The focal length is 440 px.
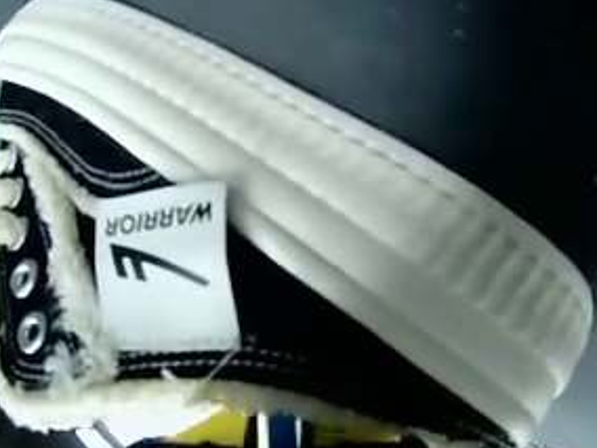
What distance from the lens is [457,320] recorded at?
79 millimetres

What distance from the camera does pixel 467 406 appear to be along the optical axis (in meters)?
0.078

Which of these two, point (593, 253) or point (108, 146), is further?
point (108, 146)

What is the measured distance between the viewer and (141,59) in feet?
0.345

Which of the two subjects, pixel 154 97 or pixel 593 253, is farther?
pixel 154 97

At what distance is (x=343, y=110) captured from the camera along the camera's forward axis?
3.64 inches

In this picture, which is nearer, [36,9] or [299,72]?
[299,72]

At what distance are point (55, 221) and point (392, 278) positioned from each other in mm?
89

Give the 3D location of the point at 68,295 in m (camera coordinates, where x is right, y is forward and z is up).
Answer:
(-0.057, 0.099, -0.018)

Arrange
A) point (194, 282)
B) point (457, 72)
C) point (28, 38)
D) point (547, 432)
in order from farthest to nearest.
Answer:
point (547, 432) > point (28, 38) > point (194, 282) > point (457, 72)

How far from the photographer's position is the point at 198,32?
10.0 centimetres

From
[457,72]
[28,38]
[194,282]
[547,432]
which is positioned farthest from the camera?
[547,432]

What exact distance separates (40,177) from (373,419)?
0.358ft

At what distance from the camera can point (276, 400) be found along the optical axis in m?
0.081

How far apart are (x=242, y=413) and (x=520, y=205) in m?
0.068

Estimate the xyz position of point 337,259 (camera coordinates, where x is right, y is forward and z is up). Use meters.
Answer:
(0.008, 0.085, -0.007)

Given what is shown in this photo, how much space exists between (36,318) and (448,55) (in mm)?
111

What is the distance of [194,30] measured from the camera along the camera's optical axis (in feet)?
0.332

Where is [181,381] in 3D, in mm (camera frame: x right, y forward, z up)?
(-24, 85, -33)

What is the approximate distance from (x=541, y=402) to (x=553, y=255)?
3.3 cm

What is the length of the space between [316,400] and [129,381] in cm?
4.1

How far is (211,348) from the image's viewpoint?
88 millimetres

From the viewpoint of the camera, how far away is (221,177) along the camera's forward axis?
9.3 cm
